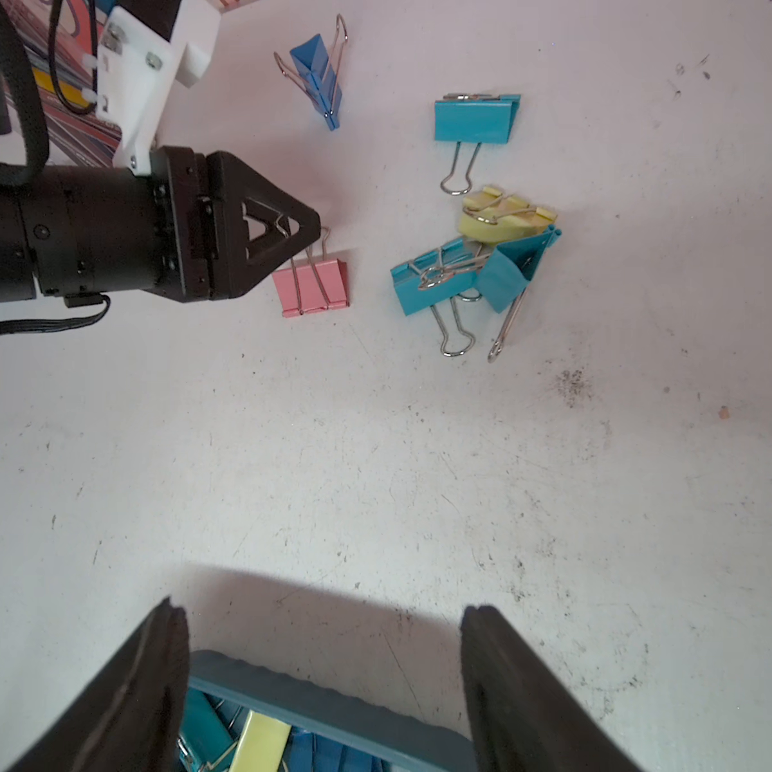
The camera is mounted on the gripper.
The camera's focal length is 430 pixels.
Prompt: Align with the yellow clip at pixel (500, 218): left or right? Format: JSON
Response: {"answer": "right"}

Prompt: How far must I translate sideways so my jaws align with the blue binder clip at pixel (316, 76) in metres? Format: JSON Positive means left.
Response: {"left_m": 0.015}

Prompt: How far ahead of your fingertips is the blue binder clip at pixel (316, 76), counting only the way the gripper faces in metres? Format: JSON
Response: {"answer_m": 0.315}

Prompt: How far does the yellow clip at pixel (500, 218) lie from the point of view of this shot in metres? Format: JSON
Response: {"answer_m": 0.272}

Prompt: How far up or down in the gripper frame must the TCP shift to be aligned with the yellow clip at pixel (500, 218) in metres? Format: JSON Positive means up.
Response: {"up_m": 0.054}

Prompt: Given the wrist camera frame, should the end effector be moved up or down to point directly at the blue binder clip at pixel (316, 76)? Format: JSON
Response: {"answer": "up"}

